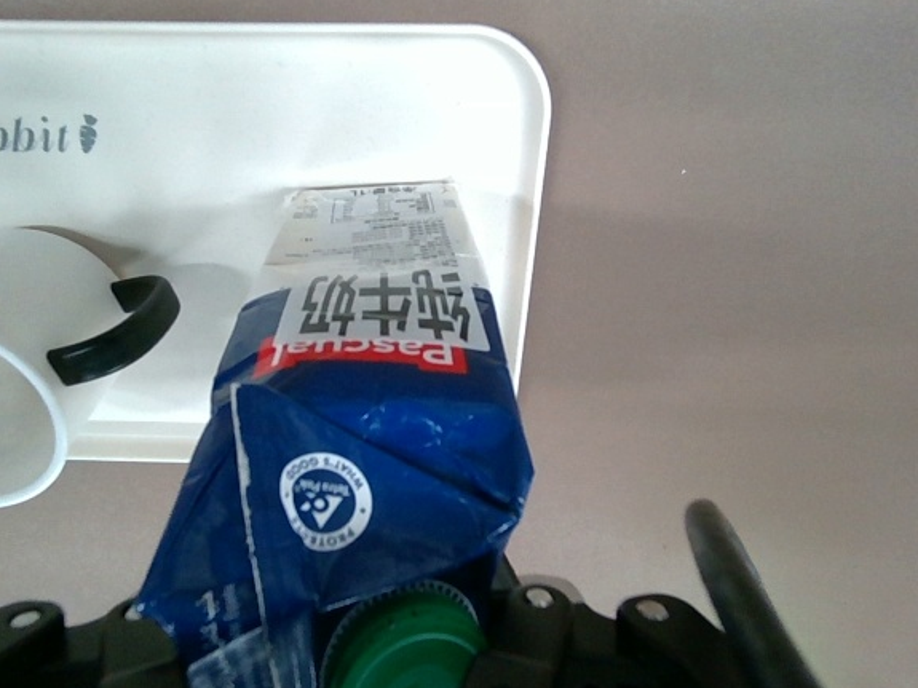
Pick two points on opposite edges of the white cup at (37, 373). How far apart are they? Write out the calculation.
Real size ≈ 11.3 cm
Edges: (37, 230), (37, 492)
Size in the image = 492 - 230 = 262 px
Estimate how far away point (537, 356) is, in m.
0.320
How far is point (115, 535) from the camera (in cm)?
38.9
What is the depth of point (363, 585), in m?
0.101
